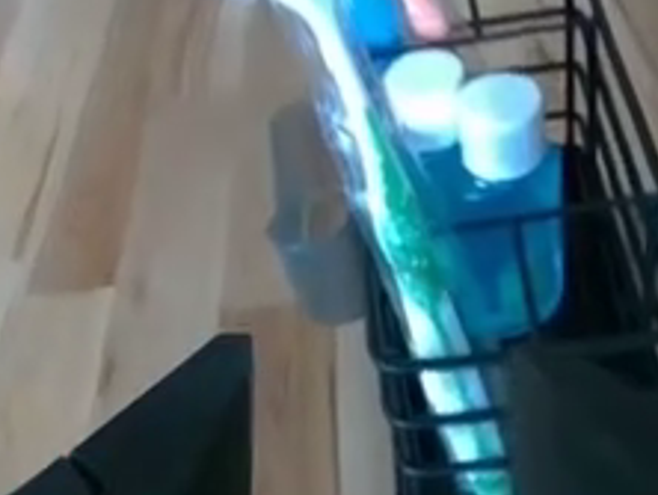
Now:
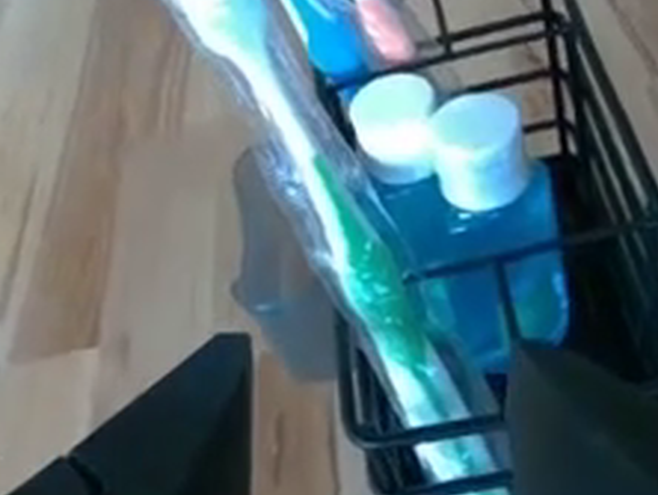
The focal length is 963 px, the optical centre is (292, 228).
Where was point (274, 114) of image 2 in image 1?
[334, 66]
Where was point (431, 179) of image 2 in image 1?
[453, 148]
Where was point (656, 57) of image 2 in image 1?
out of view
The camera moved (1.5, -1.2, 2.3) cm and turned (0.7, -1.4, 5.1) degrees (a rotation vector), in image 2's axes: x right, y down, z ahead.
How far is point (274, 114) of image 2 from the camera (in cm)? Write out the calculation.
Same point in image 1: (334, 66)
Lens distortion: small
Corrected for the turn = (334, 66) rotated by (-0.7, 1.4, -5.1) degrees = (343, 74)
Disparity in x = 343 - 274 = 69 px
Pixels from centre = 343 - 292 = 51 px
Depth = (focal length · move right - pixels from centre · move ahead) / disparity = (963 · 1.5 - 51 · 2.3) / 69 = (1444.5 - 117.3) / 69 = 1327.2 / 69 = 19.2 cm
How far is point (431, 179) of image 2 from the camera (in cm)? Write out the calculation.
Same point in image 1: (453, 148)
Lens distortion: small
Corrected for the turn = (453, 148) rotated by (-0.7, 1.4, -5.1) degrees = (470, 144)
Disparity in x = 470 - 431 = 39 px
Pixels from centre = 470 - 292 = 178 px
Depth = (focal length · move right - pixels from centre · move ahead) / disparity = (963 · 1.5 - 178 · 2.3) / 39 = (1444.5 - 409.4) / 39 = 1035.1 / 39 = 26.5 cm
